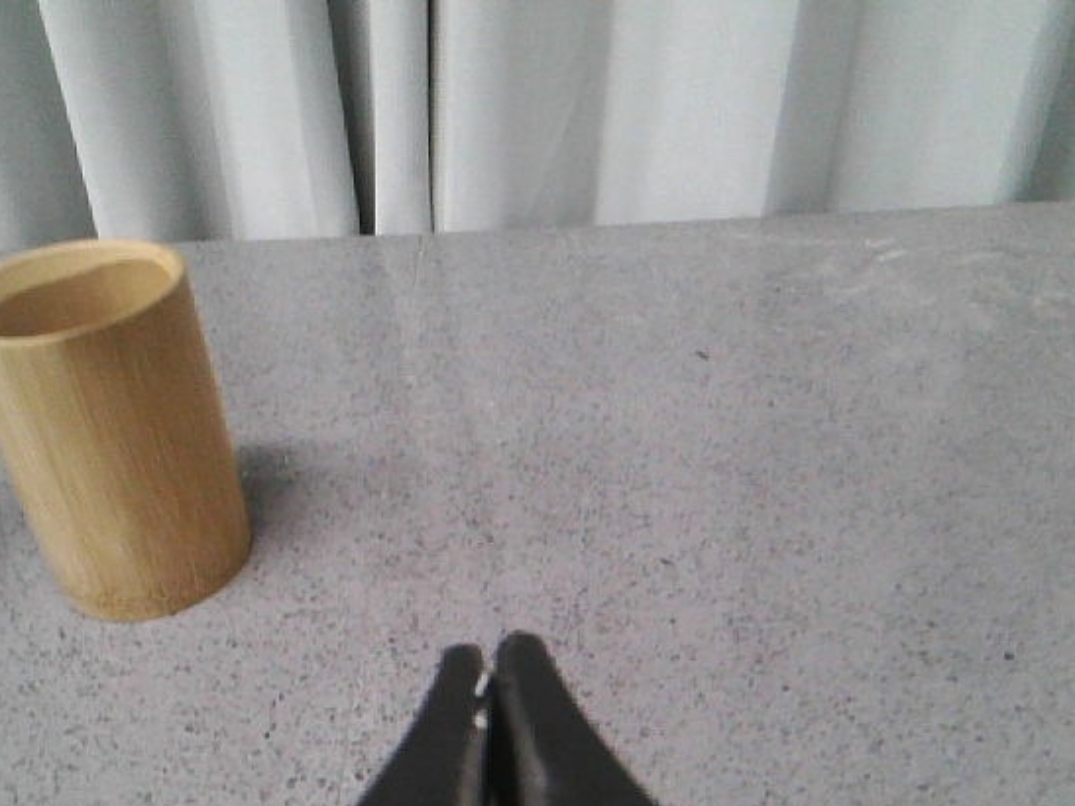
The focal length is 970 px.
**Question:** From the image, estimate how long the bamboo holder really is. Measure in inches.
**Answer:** 5.8 inches

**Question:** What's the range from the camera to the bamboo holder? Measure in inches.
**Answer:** 12.2 inches

